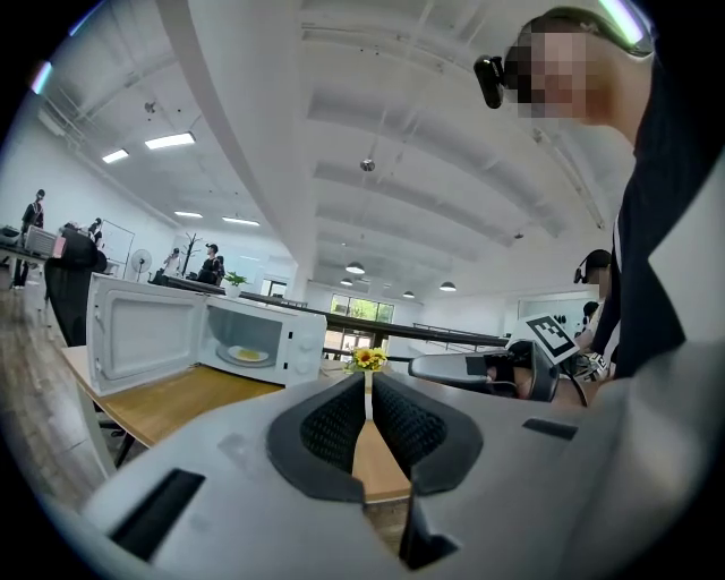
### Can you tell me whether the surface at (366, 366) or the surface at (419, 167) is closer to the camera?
The surface at (366, 366)

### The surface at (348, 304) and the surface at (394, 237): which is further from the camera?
The surface at (348, 304)

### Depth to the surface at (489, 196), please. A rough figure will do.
Approximately 9 ft

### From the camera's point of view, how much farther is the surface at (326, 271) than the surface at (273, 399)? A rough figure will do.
Approximately 20 ft

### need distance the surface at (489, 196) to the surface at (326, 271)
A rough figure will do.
Approximately 17 ft

